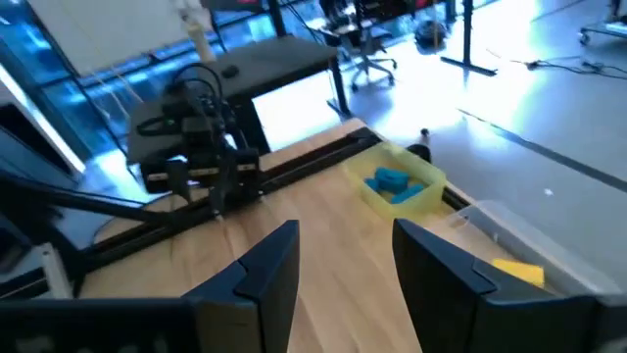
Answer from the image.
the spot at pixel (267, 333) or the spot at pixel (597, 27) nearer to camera The spot at pixel (267, 333)
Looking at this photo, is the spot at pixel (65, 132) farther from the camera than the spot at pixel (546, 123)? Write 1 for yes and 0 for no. 1
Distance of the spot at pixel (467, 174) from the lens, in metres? Roughly 1.91 m
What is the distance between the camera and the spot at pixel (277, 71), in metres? Roughly 1.09 m
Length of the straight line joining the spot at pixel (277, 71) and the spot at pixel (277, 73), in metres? Roughly 0.02 m
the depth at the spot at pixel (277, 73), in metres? Roughly 1.08 m
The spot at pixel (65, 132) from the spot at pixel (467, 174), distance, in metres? Roughly 3.66 m
